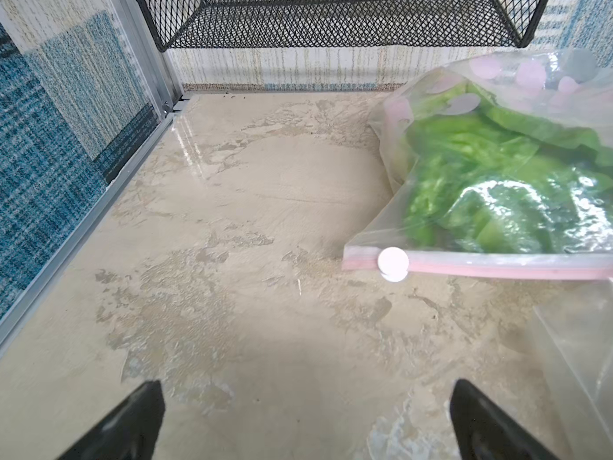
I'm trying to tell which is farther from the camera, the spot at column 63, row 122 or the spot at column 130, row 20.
The spot at column 130, row 20
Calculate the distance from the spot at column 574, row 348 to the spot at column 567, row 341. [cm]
0.4 cm
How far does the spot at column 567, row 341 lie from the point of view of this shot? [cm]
16.6 cm
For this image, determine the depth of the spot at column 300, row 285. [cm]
20.2 cm
